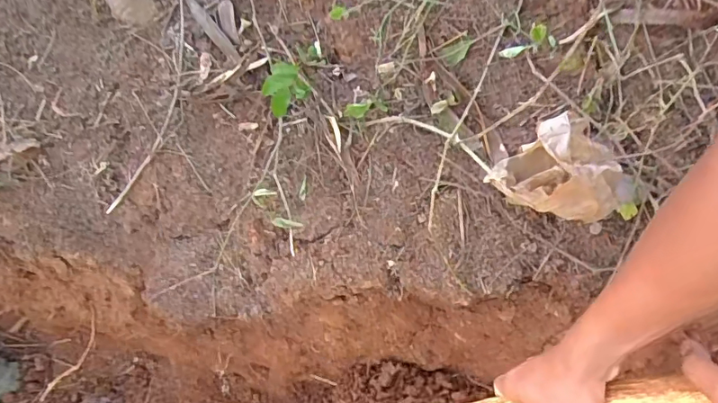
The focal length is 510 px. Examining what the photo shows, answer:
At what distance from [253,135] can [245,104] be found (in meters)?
0.050

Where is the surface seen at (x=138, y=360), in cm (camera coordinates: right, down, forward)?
(-41.2, 29.6, 96.0)

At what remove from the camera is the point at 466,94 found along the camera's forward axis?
2.402 feet

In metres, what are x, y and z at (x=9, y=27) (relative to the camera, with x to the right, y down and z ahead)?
(-0.623, -0.310, 0.917)

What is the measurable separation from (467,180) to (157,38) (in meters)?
0.555

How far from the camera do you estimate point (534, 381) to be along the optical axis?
0.449 m

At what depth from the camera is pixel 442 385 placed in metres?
0.778

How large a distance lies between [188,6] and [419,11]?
380mm

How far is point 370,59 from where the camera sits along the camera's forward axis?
749 millimetres

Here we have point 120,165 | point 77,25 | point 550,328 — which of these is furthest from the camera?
point 77,25

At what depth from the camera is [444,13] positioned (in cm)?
75.3

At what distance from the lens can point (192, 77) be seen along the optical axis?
792mm

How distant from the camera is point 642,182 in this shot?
2.175 feet

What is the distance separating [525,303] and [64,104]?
0.787 metres

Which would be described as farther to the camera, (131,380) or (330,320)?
(131,380)

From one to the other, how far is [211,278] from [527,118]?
518 millimetres

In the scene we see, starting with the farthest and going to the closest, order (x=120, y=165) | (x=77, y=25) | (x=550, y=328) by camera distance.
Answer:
(x=77, y=25), (x=120, y=165), (x=550, y=328)

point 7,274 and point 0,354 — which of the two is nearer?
point 7,274

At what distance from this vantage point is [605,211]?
1.972 ft

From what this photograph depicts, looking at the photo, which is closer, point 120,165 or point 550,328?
point 550,328

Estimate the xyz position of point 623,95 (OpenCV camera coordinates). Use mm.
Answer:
(367, -147, 716)

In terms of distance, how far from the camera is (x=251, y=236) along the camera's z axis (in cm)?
75.5

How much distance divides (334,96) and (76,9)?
0.520m
